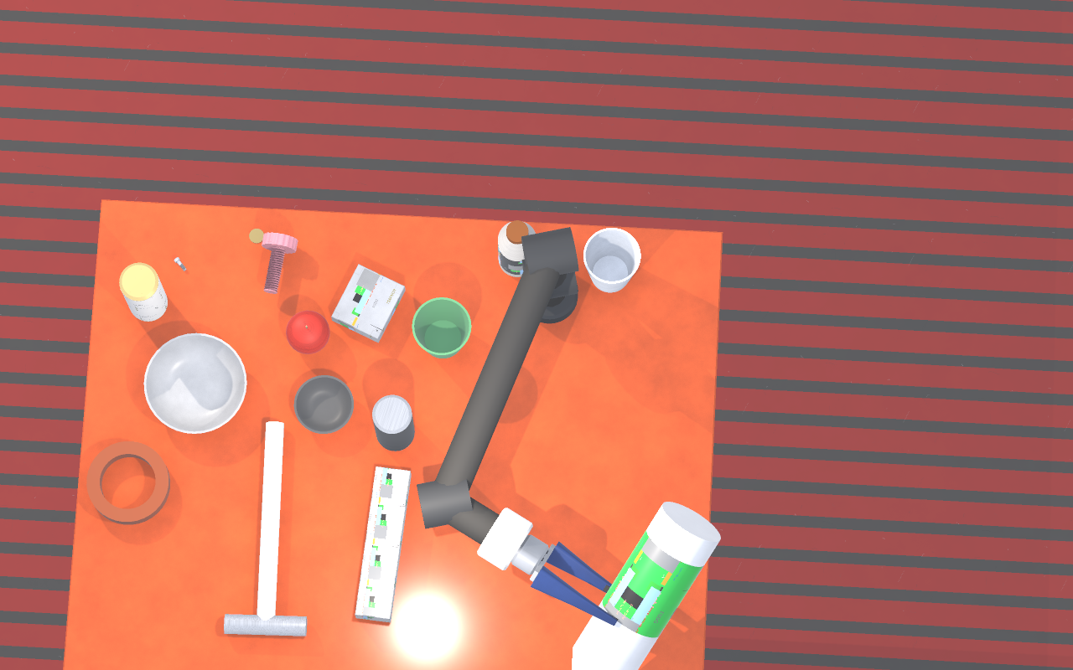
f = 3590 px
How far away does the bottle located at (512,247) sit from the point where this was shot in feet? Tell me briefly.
15.9 feet from the camera.
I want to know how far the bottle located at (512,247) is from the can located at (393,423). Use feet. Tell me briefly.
Roughly 1.0 feet in a straight line.
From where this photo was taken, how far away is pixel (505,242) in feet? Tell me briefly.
15.9 feet from the camera.
